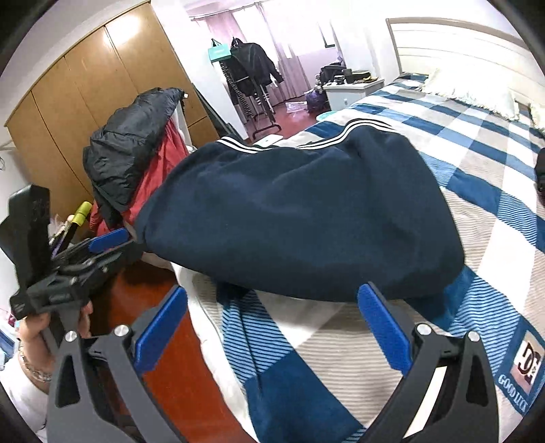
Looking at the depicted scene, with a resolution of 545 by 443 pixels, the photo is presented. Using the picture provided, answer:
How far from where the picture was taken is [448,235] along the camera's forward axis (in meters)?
0.177

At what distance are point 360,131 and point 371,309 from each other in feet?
1.097

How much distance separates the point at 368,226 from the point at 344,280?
7.3cm

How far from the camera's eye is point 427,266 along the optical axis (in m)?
0.181

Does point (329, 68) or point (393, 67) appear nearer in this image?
point (393, 67)

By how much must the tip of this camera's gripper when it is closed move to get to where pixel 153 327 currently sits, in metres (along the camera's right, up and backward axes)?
(-0.056, -0.010, 0.052)

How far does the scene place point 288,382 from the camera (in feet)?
0.789

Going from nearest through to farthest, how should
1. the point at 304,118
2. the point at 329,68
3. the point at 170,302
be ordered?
the point at 170,302 < the point at 329,68 < the point at 304,118

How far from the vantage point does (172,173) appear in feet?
1.428

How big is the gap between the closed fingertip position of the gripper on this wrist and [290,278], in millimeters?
109

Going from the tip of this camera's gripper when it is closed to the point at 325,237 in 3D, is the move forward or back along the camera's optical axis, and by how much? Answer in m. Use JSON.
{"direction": "forward", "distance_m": 0.109}

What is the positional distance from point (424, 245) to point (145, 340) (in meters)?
0.257

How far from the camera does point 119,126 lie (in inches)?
27.44

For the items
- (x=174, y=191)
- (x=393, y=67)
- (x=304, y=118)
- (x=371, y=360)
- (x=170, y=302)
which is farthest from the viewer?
(x=304, y=118)

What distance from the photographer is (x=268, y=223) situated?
0.862ft

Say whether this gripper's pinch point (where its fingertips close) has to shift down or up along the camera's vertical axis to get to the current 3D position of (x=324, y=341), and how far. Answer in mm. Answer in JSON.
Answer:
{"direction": "down", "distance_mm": 135}

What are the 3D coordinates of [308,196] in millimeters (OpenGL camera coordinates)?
(50, 43, -288)

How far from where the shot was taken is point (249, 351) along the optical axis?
0.913ft

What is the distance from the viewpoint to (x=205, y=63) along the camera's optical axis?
1.628m

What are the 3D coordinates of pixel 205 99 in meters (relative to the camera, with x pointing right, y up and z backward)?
(-0.673, 1.282, -1.737)

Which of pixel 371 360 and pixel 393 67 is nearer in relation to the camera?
pixel 371 360

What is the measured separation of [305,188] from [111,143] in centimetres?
90.7

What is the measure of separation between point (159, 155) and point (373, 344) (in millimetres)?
1030

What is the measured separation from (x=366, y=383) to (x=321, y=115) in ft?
6.440

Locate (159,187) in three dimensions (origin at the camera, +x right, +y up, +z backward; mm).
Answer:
(-254, 89, -415)

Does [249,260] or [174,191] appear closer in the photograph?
[249,260]

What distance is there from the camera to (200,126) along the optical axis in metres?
1.641
